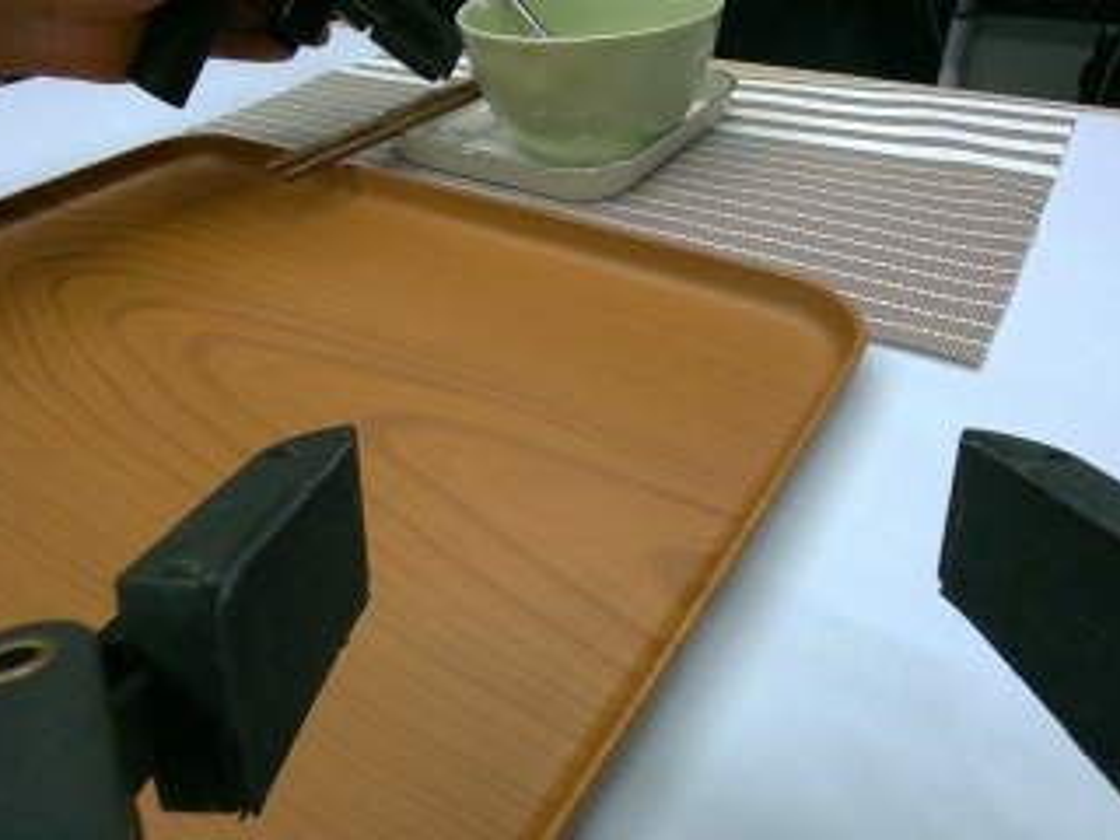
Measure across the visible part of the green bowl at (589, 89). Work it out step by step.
Physical size: about 9.6 cm
Edge pixels: (481, 84), (698, 84)
Size in the image = 698 - 481 = 217 px
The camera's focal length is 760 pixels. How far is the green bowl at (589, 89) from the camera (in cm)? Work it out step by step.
Distance = focal length * physical size / size in the image = 760 * 9.6 / 217 = 33.6 cm
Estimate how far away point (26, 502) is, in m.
0.211
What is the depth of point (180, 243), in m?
0.327
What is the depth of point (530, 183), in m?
0.343
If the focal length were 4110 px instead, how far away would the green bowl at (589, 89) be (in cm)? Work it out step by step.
Distance = focal length * physical size / size in the image = 4110 * 9.6 / 217 = 181.8 cm
